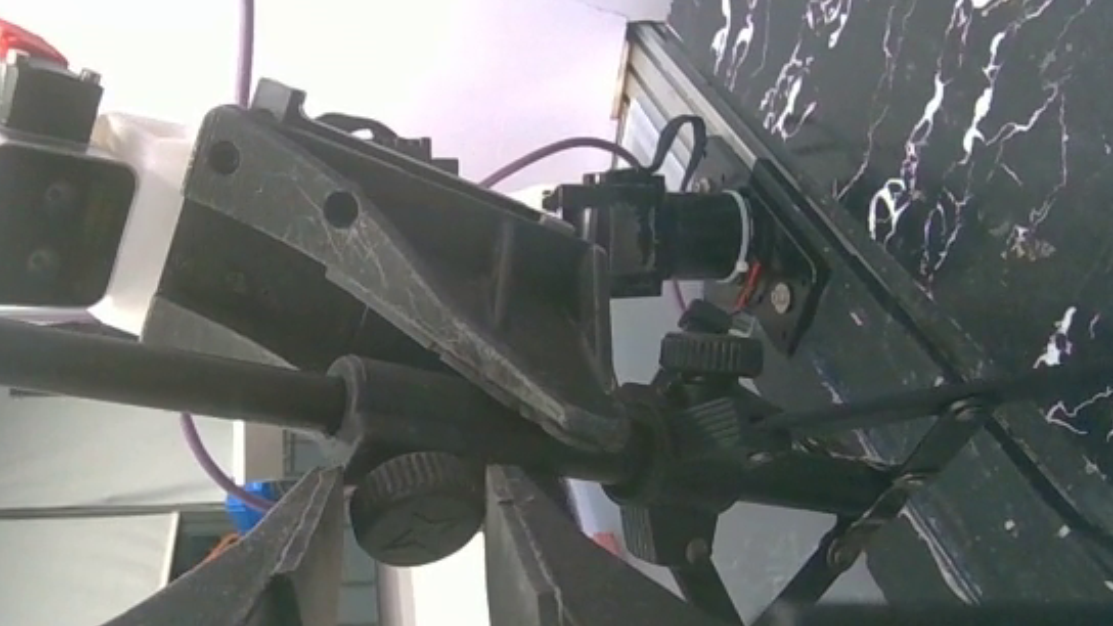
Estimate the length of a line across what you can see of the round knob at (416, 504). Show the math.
Real size: about 1.9 cm
Edge pixels: (416, 453), (416, 565)
Size in the image = 565 - 453 = 112 px
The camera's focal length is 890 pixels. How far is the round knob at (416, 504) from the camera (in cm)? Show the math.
Distance from the camera = focal length * real size / size in the image = 890 * 1.9 / 112 = 15.1 cm
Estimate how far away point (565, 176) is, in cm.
94.8
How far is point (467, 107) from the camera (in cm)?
89.2
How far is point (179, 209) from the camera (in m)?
0.23
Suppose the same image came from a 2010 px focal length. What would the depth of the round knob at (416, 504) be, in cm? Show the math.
Distance from the camera = focal length * real size / size in the image = 2010 * 1.9 / 112 = 34.1 cm
